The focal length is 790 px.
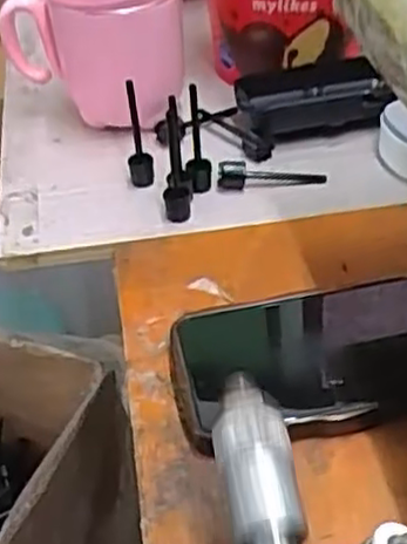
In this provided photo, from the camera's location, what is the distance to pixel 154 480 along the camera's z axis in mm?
315

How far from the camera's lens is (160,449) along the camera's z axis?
1.070 feet

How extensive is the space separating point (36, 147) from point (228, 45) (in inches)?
5.66

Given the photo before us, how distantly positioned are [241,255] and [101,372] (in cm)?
36.0

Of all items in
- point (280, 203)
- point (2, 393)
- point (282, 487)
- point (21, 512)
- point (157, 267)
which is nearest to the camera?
point (282, 487)

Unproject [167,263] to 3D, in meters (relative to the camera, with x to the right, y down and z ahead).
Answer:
(-0.019, -0.004, 0.419)

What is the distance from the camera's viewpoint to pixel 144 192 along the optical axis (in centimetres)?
47.9

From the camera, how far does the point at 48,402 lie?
2.706 feet

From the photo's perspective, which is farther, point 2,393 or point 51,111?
point 2,393

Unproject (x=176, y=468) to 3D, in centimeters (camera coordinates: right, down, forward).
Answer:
(-1.1, 8.1, 31.9)

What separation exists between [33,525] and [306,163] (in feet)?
1.154

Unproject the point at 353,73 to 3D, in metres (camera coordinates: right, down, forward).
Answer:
(0.099, -0.129, 0.534)

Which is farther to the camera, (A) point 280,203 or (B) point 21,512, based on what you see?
(B) point 21,512

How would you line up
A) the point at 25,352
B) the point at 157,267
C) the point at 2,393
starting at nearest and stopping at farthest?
the point at 157,267 < the point at 25,352 < the point at 2,393

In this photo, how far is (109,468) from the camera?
0.732m

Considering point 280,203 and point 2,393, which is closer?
point 280,203

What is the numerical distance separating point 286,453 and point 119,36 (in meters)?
0.344

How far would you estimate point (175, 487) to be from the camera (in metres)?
0.312

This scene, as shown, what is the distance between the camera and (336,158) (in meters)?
0.494

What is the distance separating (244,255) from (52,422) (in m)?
0.530

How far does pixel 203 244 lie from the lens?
1.413 feet

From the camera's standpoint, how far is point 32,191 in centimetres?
48.3

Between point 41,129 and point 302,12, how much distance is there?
0.182 m
